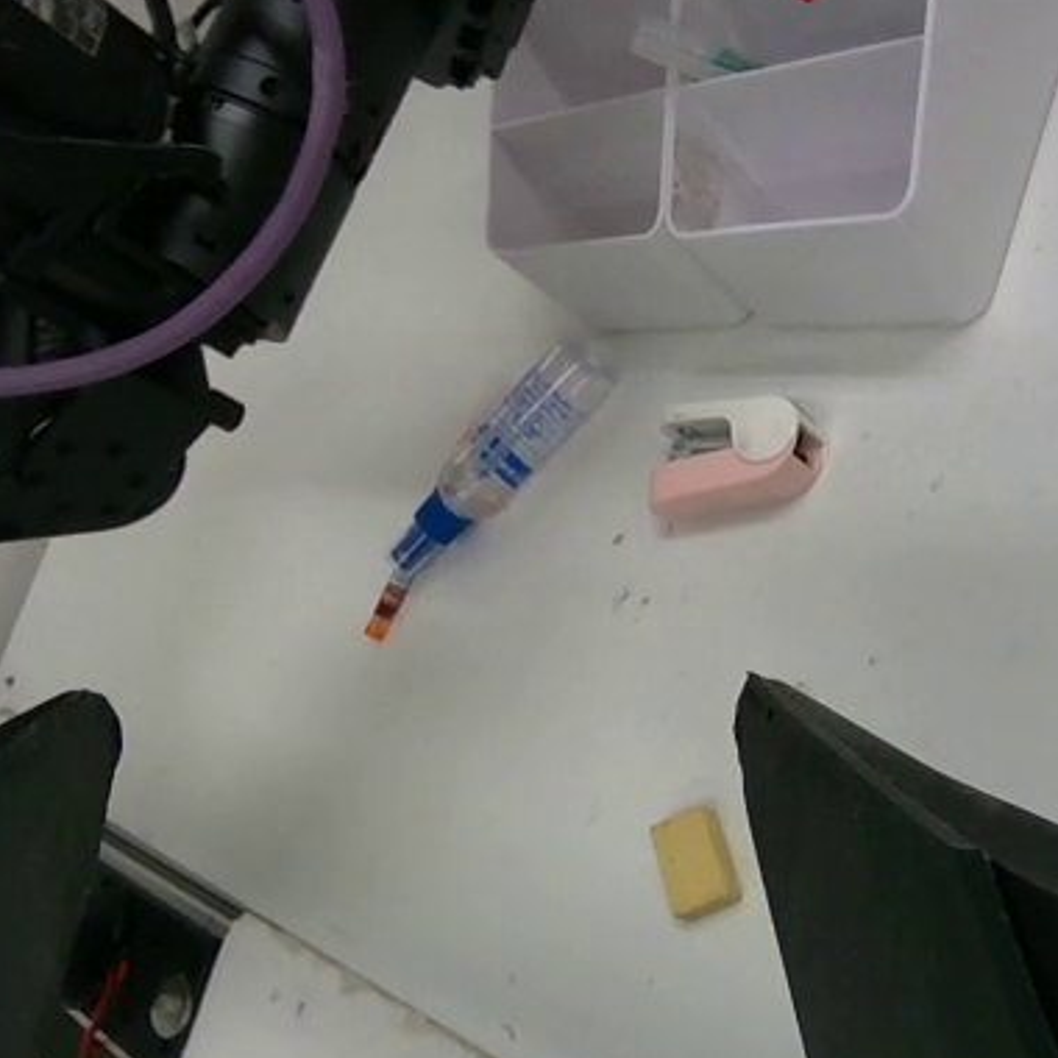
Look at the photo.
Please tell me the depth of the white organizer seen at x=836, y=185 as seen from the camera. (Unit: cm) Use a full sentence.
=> The range from the camera to the white organizer seen at x=836, y=185 is 40.6 cm.
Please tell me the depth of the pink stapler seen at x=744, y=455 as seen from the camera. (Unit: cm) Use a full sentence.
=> The range from the camera to the pink stapler seen at x=744, y=455 is 39.5 cm.
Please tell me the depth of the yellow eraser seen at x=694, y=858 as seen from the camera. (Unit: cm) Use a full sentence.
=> The range from the camera to the yellow eraser seen at x=694, y=858 is 37.3 cm.
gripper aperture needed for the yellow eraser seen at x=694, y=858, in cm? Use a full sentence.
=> A gripper closing on the yellow eraser seen at x=694, y=858 needs an opening of about 2.5 cm.
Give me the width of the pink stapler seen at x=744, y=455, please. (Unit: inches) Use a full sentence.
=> The span of the pink stapler seen at x=744, y=455 from edge to edge is 1.6 in.
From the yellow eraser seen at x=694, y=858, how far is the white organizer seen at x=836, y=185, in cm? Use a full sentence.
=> The distance of the yellow eraser seen at x=694, y=858 from the white organizer seen at x=836, y=185 is about 25.0 cm.
